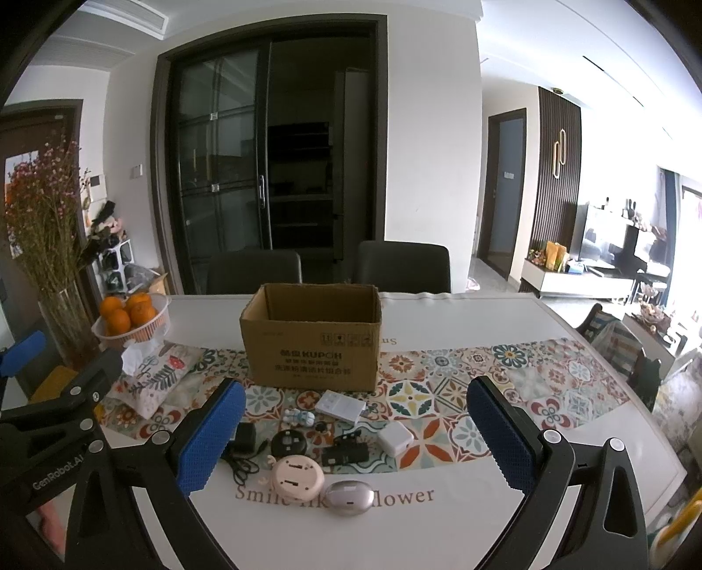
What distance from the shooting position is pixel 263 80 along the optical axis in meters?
1.189

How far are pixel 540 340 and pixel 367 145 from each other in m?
1.514

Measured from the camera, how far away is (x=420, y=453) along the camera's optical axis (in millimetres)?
360

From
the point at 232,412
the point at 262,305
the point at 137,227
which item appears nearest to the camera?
the point at 232,412

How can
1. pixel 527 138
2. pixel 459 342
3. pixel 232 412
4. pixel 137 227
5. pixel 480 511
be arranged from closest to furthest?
pixel 232 412
pixel 480 511
pixel 459 342
pixel 137 227
pixel 527 138

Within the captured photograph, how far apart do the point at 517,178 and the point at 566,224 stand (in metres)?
0.894

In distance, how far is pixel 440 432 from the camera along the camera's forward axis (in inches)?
15.50

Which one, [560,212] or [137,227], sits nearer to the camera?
[137,227]

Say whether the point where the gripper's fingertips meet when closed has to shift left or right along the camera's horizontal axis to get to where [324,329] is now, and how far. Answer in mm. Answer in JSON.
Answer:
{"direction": "left", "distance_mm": 48}

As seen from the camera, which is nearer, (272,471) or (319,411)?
(272,471)

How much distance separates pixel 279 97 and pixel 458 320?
1.826m

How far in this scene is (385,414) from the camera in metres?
0.434

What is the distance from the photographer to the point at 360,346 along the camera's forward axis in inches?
16.73

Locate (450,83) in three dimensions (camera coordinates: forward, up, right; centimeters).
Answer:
(116.0, 131.7, 57.4)

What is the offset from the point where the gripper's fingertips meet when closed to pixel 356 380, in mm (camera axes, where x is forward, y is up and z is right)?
(334, -102, 0)

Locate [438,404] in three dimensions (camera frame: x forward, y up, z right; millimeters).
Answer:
(452, -186, 151)

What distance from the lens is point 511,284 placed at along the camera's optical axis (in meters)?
2.830

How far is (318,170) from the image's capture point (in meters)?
1.751

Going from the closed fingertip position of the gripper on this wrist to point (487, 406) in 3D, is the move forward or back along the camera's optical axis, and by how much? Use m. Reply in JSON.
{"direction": "back", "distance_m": 0.042}

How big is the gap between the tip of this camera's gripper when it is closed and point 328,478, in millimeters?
291

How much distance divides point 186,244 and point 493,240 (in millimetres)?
3858

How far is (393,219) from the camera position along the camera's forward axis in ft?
5.127

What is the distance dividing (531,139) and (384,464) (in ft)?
10.476

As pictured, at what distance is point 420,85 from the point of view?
117.5 centimetres

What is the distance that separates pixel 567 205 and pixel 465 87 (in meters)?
1.977

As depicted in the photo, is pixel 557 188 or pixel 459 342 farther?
pixel 557 188

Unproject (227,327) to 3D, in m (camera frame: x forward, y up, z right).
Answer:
(0.671, -0.068, -0.343)
